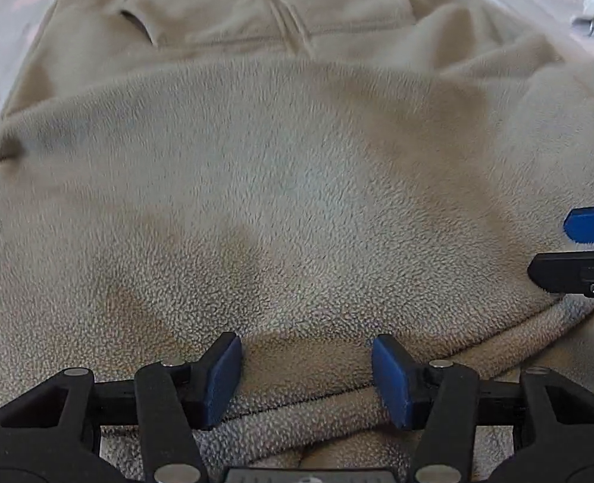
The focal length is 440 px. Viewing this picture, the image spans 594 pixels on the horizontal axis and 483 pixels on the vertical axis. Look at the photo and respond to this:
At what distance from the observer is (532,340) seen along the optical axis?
0.157 meters

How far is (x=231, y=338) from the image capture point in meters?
0.137

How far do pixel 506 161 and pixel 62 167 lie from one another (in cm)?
24.8

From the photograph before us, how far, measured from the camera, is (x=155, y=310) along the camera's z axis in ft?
0.546

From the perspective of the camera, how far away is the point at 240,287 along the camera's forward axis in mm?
174

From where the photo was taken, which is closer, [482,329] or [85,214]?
[482,329]

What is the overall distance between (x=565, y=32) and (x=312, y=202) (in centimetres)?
50.5

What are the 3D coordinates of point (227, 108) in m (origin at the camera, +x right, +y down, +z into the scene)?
(-0.036, -0.068, 0.219)

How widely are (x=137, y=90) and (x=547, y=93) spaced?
0.808 ft

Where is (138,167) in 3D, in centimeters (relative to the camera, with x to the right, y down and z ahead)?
(-8.2, -3.8, 21.7)

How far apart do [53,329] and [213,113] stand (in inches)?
5.13

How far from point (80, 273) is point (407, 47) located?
1.063 ft

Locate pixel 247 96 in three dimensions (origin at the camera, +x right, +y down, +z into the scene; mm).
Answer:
(-26, -75, 221)

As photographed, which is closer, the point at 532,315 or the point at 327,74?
the point at 532,315

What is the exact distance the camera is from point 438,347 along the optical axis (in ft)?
0.509

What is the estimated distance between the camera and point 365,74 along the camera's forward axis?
23.4 cm

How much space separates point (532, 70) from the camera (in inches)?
11.20

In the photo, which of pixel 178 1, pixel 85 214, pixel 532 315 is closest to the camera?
pixel 532 315

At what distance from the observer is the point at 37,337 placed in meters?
0.153

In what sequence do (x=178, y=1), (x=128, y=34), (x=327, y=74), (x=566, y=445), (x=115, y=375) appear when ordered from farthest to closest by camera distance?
(x=178, y=1), (x=128, y=34), (x=327, y=74), (x=115, y=375), (x=566, y=445)

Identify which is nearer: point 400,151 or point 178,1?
point 400,151

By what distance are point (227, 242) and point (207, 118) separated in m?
0.073

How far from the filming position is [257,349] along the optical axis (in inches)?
6.20
